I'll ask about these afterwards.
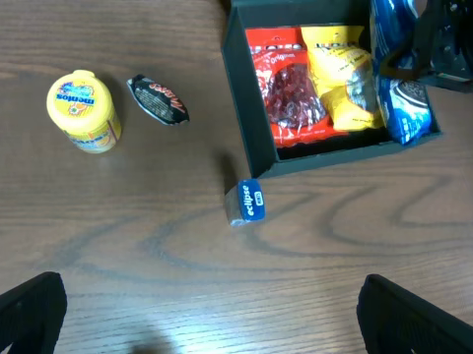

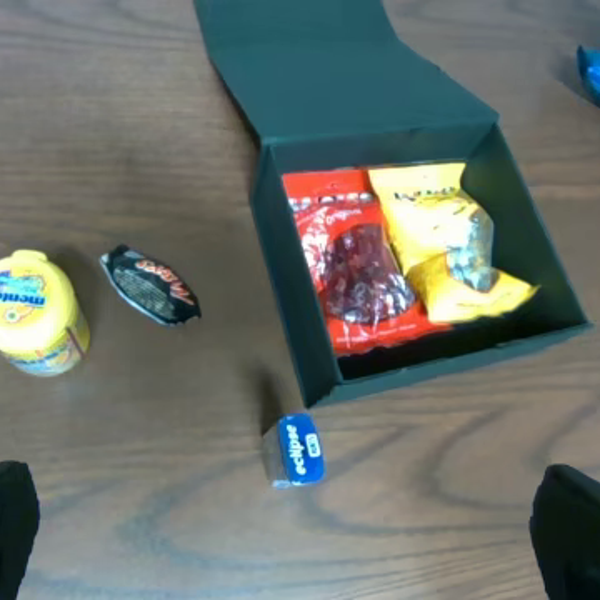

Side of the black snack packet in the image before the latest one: left.
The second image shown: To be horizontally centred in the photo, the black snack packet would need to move right.
